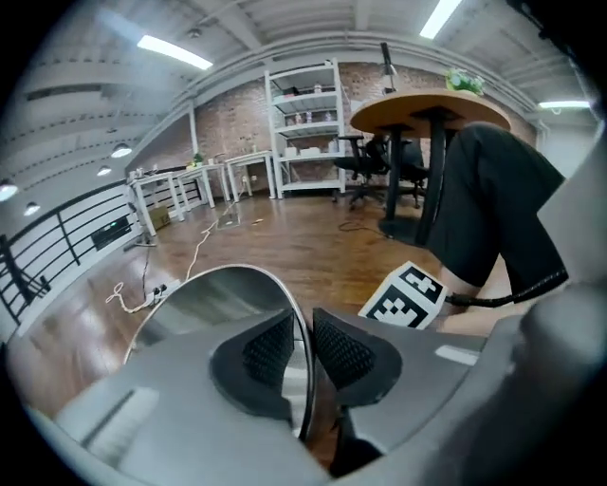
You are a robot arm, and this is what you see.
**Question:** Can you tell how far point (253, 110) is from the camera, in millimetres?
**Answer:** 2080 mm

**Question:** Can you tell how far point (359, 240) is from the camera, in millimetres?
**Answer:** 824 mm

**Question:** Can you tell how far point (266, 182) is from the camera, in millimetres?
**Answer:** 2736 mm

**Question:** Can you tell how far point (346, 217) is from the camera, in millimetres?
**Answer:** 1172 mm

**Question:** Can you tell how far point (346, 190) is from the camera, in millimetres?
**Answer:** 2333 mm

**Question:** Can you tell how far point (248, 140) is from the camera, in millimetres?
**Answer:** 2381 mm

